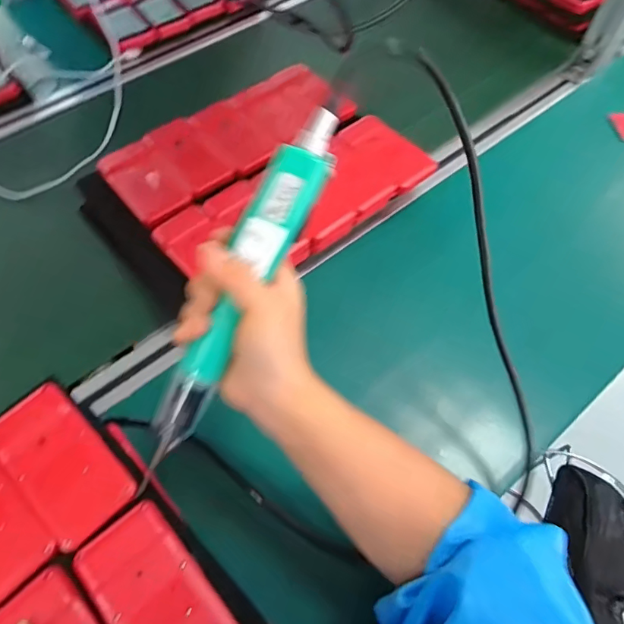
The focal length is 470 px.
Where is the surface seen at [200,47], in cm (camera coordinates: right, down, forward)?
(-18.1, -42.9, 76.5)

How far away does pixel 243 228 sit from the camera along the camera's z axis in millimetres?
294

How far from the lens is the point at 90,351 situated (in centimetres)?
53.7

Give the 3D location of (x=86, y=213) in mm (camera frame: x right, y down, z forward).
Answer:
(-280, -122, 588)

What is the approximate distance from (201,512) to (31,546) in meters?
0.155

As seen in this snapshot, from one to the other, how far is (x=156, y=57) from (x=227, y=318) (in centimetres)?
62.7

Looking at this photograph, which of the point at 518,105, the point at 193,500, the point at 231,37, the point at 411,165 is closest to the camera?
the point at 193,500

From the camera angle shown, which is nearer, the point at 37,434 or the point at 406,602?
the point at 406,602

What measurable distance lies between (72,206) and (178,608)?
0.479 meters

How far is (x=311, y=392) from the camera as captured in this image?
290 millimetres

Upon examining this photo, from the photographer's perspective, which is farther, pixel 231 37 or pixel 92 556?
pixel 231 37

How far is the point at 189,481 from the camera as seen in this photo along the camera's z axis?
458mm

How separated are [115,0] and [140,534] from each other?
838 millimetres

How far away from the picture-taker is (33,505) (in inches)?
13.53

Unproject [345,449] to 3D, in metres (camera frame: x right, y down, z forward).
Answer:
(0.021, 0.085, 0.294)

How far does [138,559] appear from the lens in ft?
1.080

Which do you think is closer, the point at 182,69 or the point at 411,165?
the point at 411,165

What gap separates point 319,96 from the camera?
0.638 m

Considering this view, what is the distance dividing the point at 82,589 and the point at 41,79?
71.4 cm

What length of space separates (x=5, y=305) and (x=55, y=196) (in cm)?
15.0

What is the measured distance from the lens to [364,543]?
1.031 feet

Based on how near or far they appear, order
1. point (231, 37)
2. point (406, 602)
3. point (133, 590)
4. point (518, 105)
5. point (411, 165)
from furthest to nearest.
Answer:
point (231, 37), point (518, 105), point (411, 165), point (133, 590), point (406, 602)

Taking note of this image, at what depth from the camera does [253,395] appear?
303 millimetres
